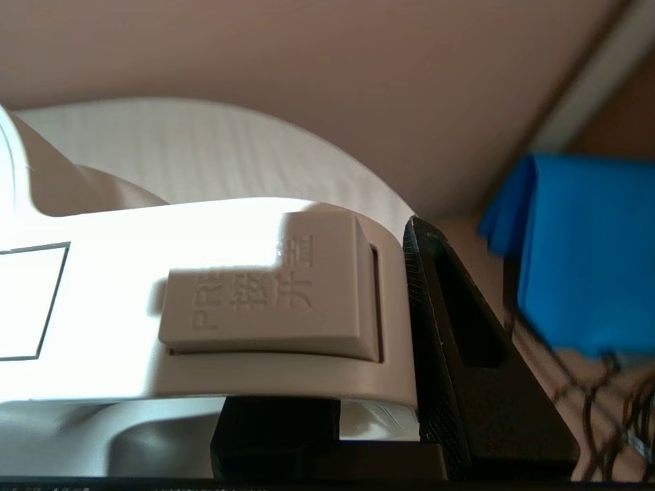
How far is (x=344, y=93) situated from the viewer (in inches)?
20.07

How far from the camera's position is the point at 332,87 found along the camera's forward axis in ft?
1.640

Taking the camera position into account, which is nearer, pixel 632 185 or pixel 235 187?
pixel 235 187

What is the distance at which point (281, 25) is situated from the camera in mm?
423

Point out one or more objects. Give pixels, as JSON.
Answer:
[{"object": "grey lid button", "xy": [267, 301]}]

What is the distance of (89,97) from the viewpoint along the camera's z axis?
0.459 m

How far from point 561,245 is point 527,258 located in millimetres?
46

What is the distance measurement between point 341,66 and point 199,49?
0.487 ft

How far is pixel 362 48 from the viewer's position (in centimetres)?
46.1

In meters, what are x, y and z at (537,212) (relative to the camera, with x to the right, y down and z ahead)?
(0.256, -0.040, 0.531)

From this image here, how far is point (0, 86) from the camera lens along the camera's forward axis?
433 mm

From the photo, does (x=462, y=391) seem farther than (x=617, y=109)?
No

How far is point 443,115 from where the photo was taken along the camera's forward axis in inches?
22.17

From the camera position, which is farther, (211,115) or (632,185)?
(632,185)

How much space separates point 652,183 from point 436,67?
327 mm

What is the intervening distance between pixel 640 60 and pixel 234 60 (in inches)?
17.47

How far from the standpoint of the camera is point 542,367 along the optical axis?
0.595 meters

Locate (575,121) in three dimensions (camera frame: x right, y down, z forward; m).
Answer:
(0.321, -0.161, 0.562)
